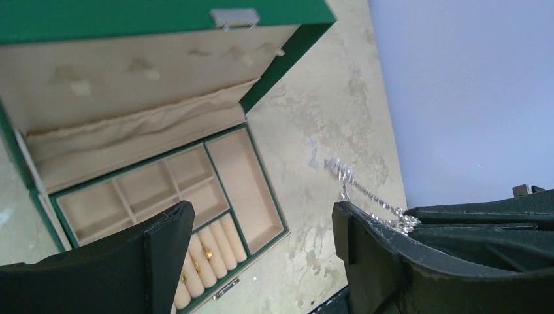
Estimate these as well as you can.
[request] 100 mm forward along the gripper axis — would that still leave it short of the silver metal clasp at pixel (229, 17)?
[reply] No.
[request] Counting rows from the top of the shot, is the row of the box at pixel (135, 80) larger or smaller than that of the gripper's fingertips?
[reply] Smaller.
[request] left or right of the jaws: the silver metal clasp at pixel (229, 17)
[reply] left
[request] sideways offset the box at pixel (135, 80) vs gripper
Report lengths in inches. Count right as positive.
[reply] -3.6
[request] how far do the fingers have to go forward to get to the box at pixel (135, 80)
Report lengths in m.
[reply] 0.087
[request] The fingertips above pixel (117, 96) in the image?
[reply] No.
